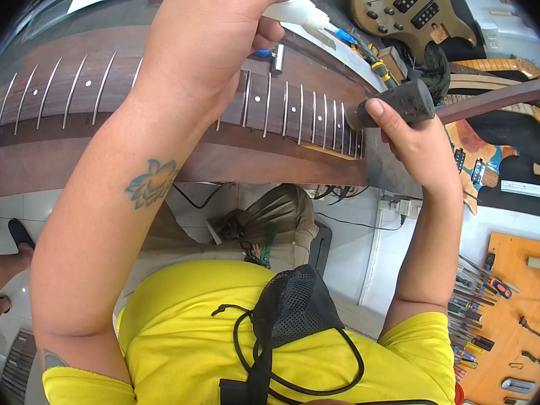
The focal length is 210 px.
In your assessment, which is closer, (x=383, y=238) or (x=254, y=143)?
(x=254, y=143)

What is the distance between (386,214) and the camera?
77.8 centimetres

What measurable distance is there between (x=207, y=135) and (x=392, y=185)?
15.52 inches

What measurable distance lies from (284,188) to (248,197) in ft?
1.443

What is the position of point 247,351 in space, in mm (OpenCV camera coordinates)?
(-26, 166, 187)

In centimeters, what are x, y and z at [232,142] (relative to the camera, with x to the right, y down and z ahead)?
(-3.6, -5.9, 19.4)

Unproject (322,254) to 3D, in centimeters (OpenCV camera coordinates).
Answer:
(26.6, 26.2, 100.0)

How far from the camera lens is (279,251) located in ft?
1.661

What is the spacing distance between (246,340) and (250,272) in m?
0.176

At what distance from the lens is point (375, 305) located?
76.2 cm

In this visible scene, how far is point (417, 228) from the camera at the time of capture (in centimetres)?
24.4

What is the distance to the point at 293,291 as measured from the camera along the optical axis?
24.0 centimetres

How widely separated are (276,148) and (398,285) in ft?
1.052

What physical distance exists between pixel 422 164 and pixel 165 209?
0.466 metres

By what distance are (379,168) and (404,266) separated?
0.630ft

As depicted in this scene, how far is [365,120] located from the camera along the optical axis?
210 mm

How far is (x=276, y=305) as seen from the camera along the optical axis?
0.755 feet

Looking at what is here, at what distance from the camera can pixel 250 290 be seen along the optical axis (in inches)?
11.91

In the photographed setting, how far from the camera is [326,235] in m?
1.005
